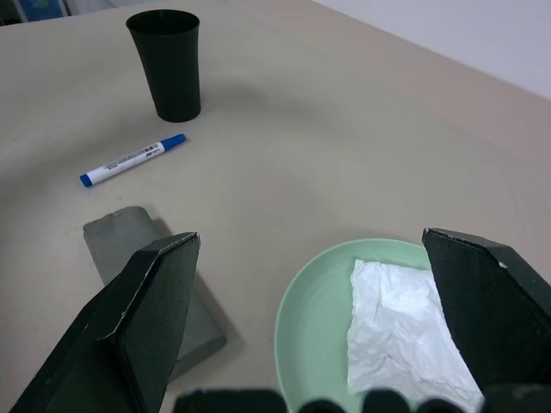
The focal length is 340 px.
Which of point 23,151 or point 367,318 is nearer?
point 367,318

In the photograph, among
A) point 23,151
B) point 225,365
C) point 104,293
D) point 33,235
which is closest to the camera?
point 104,293

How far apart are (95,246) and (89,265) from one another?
0.025m

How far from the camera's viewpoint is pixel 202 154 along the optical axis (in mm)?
398

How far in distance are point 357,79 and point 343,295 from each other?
0.391 m

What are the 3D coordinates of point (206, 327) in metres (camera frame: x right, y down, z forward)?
(-0.046, 0.086, 0.240)

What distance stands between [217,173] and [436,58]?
1.603 feet

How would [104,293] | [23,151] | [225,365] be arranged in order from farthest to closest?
[23,151], [225,365], [104,293]

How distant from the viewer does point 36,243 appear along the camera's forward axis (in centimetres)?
30.9

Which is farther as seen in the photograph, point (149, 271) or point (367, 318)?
point (367, 318)

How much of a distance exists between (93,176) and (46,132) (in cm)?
12.7

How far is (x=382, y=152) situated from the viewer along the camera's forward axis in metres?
0.414

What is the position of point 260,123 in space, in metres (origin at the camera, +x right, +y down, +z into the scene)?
(-0.014, -0.108, 0.443)

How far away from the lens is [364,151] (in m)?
0.413

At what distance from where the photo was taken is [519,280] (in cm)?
6.6

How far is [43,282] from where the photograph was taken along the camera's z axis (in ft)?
0.929

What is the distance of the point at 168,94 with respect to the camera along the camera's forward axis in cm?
41.7

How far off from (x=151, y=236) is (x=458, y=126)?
0.427 meters

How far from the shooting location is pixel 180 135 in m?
0.407

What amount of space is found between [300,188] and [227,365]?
0.623 ft

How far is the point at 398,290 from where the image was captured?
272 mm

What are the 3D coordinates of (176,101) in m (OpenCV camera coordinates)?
(-0.120, -0.132, 0.424)
